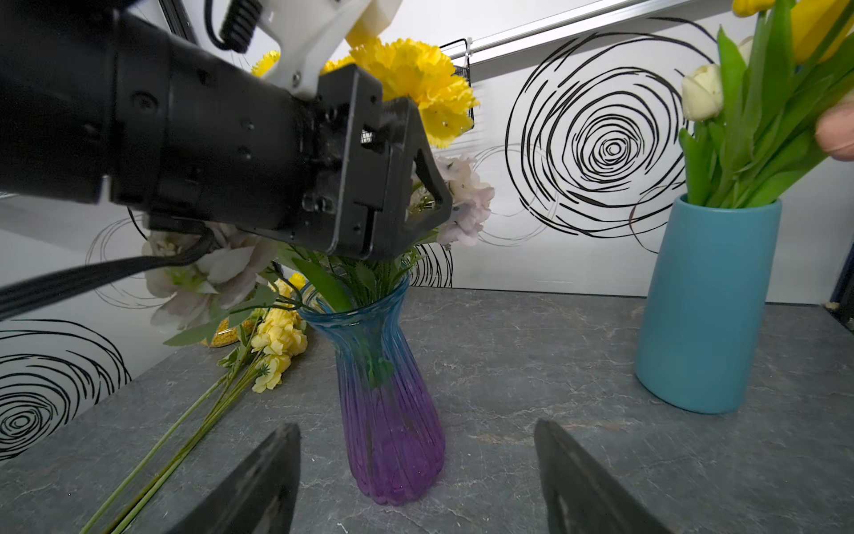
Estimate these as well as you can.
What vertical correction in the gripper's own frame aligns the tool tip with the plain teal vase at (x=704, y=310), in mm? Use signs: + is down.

+77

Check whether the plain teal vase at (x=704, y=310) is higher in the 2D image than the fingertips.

Yes

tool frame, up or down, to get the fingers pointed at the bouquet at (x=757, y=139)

up

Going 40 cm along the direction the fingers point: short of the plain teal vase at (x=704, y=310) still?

No

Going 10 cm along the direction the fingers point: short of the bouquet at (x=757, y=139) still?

Yes

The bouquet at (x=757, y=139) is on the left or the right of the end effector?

right

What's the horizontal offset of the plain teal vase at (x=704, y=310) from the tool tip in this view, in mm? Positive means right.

+276

